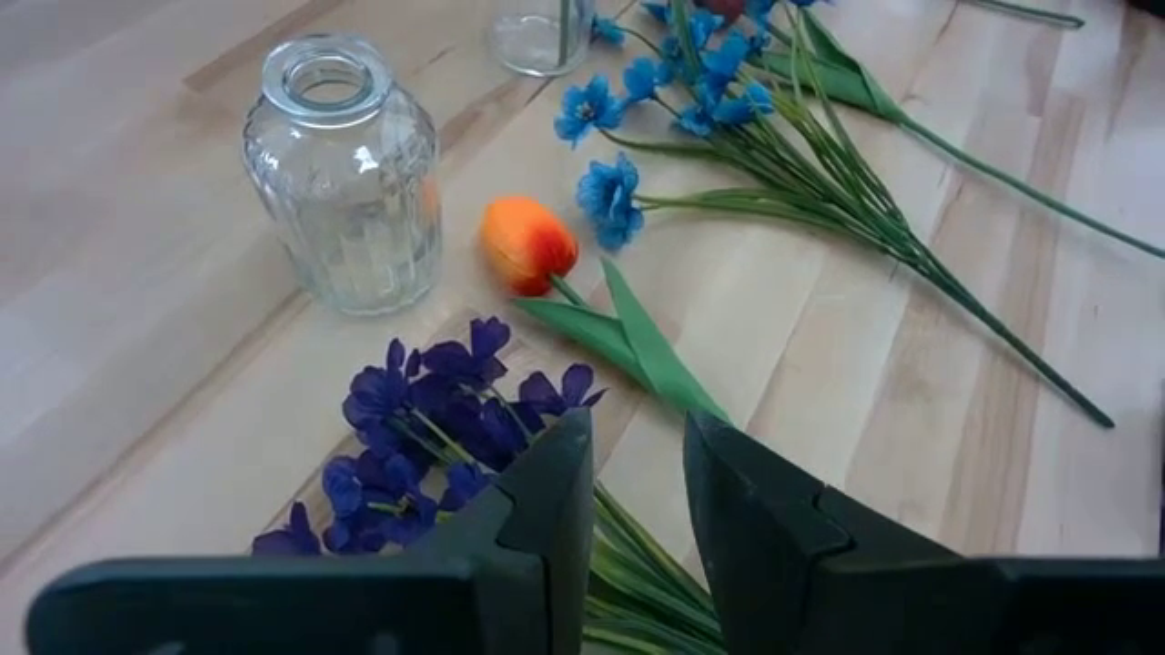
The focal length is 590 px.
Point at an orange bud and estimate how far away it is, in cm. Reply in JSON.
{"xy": [528, 239], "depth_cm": 23.9}
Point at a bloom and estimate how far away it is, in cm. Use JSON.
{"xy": [605, 193], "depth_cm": 26.4}
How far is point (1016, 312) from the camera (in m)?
0.309
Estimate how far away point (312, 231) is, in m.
0.192
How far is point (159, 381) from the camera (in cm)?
21.3
